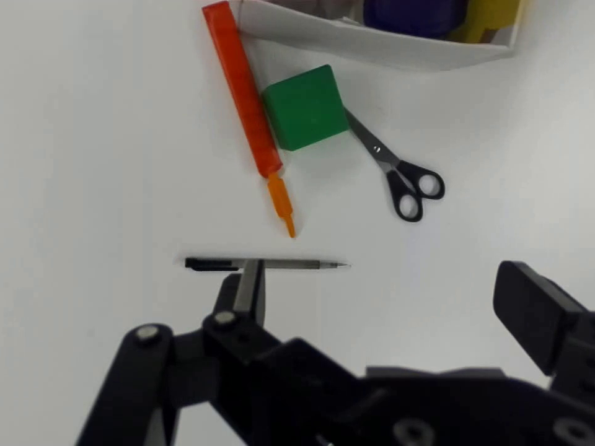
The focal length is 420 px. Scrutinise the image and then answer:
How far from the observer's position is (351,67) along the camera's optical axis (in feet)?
1.19

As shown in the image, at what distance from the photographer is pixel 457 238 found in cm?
41.1

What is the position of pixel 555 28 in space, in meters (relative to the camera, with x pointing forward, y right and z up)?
(0.383, 0.232, 0.175)

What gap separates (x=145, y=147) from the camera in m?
0.35

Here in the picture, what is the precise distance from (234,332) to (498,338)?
41.2 cm

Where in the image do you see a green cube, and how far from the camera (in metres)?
(307, 108), 0.314 metres

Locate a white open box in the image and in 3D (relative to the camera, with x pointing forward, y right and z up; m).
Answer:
(375, 48), at (0.336, 0.062, 0.139)

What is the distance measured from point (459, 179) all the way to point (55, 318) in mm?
382

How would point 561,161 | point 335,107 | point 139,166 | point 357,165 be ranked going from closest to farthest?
1. point 335,107
2. point 139,166
3. point 357,165
4. point 561,161

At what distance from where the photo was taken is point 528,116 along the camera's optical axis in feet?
1.30

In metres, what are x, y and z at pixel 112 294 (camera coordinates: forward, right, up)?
(0.369, -0.161, -0.062)

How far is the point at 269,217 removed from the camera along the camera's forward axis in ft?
1.24

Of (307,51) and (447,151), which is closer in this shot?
(307,51)

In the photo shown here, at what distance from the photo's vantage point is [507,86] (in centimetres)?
38.7

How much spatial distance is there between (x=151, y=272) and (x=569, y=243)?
408mm

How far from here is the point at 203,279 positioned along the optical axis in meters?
0.38

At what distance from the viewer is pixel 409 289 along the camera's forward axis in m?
0.41

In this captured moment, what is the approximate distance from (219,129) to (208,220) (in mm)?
79

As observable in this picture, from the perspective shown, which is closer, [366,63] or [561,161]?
[366,63]
